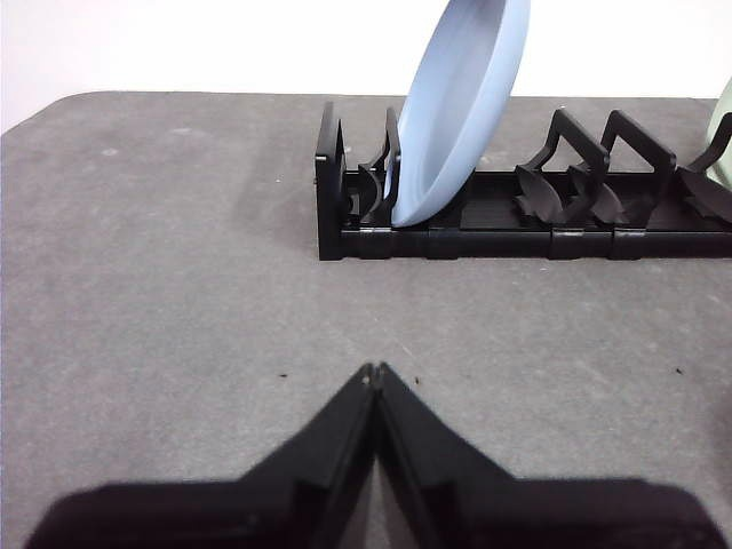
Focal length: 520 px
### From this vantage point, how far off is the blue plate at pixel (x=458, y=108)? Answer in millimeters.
376

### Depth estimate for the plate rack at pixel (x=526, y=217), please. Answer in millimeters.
417

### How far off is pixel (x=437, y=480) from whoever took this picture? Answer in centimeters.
7.7

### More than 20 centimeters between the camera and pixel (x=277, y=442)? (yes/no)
Yes

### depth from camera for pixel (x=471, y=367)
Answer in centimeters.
29.4

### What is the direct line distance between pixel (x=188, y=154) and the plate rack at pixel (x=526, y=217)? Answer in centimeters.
34.4

